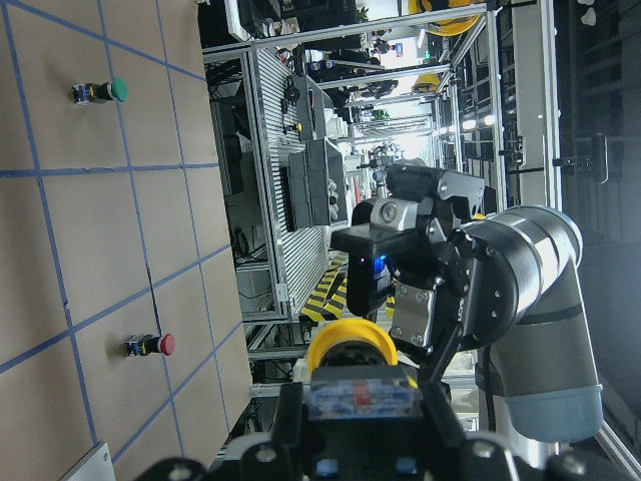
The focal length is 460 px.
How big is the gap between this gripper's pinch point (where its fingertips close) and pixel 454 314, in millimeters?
113

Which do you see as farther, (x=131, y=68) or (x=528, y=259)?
(x=131, y=68)

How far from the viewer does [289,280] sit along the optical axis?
210.6 centimetres

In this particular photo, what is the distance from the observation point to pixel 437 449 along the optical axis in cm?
12.3

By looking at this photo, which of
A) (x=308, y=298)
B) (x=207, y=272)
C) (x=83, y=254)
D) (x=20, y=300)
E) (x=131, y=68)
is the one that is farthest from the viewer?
(x=308, y=298)

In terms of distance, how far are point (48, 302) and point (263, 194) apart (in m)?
1.28

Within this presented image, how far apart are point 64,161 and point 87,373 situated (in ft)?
1.10

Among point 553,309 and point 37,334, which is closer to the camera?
point 553,309

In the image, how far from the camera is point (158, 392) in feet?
3.08

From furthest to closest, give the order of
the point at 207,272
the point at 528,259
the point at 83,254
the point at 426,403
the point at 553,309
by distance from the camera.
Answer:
the point at 207,272
the point at 83,254
the point at 553,309
the point at 528,259
the point at 426,403

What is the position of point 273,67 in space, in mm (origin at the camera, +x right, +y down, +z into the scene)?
(-221, -784, 2084)

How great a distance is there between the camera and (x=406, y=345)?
25.0cm

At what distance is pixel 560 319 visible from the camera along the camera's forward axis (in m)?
0.37

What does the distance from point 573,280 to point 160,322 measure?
81.5cm

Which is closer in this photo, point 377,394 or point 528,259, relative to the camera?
point 377,394

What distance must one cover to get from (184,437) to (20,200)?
637 millimetres

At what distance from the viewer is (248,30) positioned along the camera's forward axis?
1.77 m

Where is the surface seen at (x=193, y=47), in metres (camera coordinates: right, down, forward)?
(-0.351, -0.528, 1.257)

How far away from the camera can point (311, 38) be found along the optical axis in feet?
5.64

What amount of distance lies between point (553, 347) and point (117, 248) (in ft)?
2.42

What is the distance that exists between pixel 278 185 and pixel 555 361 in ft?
5.67

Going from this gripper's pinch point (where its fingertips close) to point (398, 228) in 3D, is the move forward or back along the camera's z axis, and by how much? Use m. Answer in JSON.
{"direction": "forward", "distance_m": 0.050}

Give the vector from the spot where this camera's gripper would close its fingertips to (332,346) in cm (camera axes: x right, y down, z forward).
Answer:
(-0.9, -1.5, 3.2)

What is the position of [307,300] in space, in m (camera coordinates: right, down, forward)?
(-0.080, 0.302, 2.430)

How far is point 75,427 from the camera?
0.70m

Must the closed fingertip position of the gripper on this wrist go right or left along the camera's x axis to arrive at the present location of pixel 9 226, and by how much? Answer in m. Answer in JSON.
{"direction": "left", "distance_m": 0.427}

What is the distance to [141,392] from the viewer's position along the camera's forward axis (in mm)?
879
